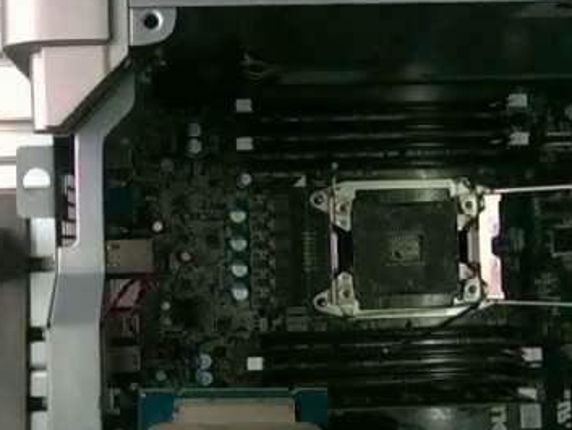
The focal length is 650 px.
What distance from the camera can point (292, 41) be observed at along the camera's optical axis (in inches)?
10.44

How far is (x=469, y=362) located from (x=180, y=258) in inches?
6.56

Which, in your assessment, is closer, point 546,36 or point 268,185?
point 546,36

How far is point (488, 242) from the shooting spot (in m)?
0.363

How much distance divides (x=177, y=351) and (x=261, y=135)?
125mm

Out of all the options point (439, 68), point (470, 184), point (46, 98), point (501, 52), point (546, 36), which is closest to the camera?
point (46, 98)

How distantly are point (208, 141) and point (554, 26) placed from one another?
0.171 meters

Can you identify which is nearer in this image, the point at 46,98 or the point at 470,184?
the point at 46,98

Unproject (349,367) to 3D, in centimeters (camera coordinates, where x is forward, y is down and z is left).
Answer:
(35.6, 8.3, -3.3)

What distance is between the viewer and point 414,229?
1.196 feet

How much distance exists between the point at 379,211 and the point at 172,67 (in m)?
0.139

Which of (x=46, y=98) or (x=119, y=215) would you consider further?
(x=119, y=215)

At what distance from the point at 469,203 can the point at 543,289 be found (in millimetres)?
65

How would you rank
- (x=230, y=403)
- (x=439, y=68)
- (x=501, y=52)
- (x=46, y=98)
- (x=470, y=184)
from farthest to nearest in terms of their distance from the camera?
(x=470, y=184) > (x=439, y=68) > (x=501, y=52) > (x=46, y=98) > (x=230, y=403)

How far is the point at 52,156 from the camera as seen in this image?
208 millimetres

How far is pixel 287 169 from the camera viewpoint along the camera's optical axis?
35.6 centimetres

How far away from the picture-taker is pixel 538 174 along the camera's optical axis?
1.248ft

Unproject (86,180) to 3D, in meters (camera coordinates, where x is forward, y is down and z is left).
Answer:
(0.209, -0.011, 0.067)

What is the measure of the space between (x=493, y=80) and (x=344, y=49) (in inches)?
4.60

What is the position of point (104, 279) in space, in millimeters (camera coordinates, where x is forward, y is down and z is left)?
(207, 21, 60)

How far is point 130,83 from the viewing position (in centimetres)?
21.3

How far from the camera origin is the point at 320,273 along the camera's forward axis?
1.170 feet

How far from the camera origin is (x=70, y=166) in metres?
0.210
